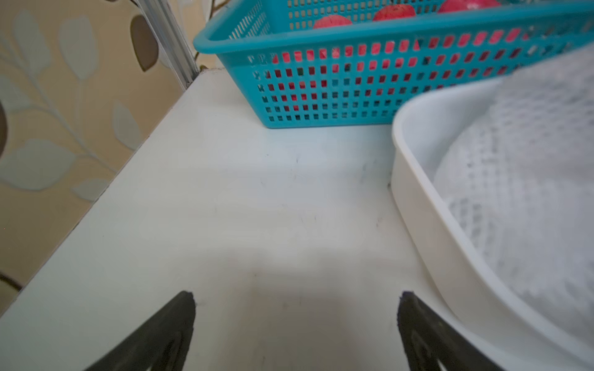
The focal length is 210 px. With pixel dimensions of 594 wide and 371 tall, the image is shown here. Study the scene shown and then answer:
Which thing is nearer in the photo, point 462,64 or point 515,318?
point 515,318

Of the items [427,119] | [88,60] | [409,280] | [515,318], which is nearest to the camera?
[515,318]

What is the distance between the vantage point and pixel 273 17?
0.336m

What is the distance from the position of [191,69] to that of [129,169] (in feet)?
0.926

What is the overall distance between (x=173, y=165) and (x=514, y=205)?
11.60 inches

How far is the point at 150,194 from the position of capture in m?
0.227

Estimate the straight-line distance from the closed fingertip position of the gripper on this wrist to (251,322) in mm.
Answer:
65

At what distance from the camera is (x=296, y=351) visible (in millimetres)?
128

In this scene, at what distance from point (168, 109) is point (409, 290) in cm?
46.6

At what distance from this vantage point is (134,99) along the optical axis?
13.32 inches

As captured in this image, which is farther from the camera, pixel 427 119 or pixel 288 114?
pixel 288 114

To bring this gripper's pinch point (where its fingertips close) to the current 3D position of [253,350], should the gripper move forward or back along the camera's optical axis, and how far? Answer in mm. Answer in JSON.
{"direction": "forward", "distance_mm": 36}

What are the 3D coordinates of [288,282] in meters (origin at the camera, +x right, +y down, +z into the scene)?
(-0.005, 0.067, 0.152)

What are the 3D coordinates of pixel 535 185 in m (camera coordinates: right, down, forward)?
(0.110, 0.001, 0.095)

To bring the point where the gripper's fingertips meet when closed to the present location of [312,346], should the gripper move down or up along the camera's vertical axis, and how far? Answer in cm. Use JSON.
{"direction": "down", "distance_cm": 4.3}

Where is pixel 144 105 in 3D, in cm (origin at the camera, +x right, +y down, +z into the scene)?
(-25.9, -12.8, 35.6)

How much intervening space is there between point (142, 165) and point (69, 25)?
0.181 m

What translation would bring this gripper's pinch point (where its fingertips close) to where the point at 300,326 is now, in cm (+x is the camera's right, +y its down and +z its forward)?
(0.3, 3.6, 4.0)

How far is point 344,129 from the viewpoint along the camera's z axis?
24.3 cm

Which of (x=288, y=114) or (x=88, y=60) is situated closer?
(x=288, y=114)

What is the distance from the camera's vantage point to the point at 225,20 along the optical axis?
221 millimetres

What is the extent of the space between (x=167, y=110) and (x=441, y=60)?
0.436 meters

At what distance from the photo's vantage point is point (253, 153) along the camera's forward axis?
24.0 cm

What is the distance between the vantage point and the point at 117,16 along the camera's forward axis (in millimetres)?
308

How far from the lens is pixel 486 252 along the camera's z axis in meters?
0.096

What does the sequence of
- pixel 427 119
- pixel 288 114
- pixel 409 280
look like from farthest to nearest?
pixel 288 114, pixel 427 119, pixel 409 280

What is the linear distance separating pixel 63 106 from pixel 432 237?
0.400m
